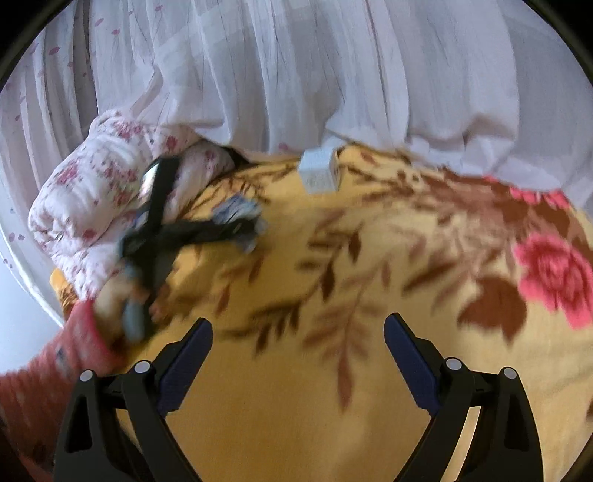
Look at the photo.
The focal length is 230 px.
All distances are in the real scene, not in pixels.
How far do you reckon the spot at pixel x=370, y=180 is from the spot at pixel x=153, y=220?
about 36.9 cm
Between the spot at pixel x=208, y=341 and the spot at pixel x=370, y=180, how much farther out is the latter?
about 29.8 cm
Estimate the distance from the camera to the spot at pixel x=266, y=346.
about 21.9 cm
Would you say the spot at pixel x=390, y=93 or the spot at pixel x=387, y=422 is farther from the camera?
the spot at pixel x=390, y=93
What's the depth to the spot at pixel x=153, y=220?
about 18.8 cm
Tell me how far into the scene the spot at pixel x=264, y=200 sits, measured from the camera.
about 43.5 cm
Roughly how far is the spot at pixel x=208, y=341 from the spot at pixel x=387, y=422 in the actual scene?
about 14.2 cm
